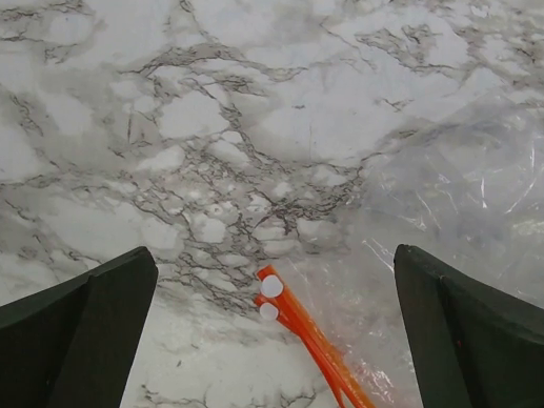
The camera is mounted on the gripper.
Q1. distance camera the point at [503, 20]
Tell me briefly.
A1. I'd say 13.8 inches.

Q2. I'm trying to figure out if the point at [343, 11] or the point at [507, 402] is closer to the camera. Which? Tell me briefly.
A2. Pretty sure it's the point at [507, 402].

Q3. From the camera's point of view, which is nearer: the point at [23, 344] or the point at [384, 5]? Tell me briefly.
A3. The point at [23, 344] is in front.

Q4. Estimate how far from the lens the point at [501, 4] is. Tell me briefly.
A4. 13.8 inches.

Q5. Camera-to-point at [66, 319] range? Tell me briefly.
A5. Roughly 3.7 inches from the viewpoint.

